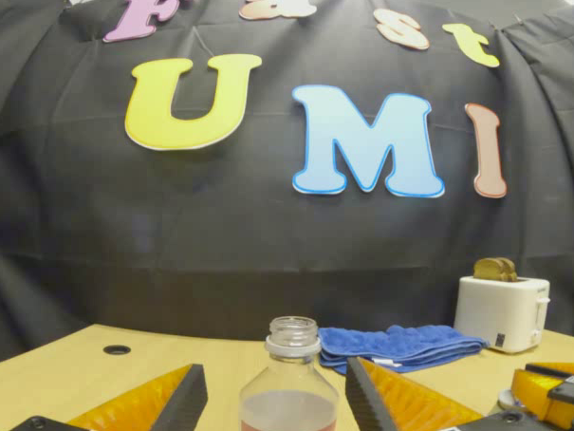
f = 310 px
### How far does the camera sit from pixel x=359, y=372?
Depth: 0.123 metres.

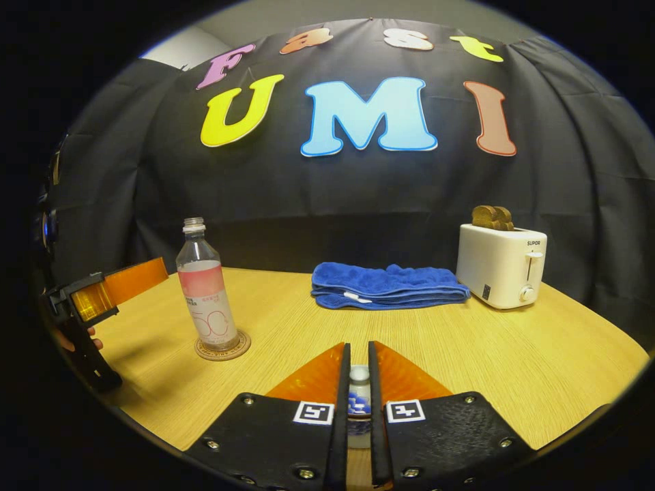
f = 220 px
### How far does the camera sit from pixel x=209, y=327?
Depth: 0.234 metres.

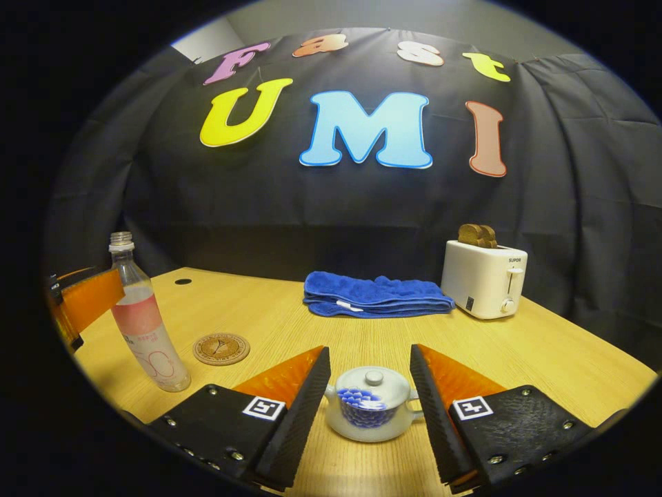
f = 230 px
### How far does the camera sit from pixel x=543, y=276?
Depth: 0.462 metres.

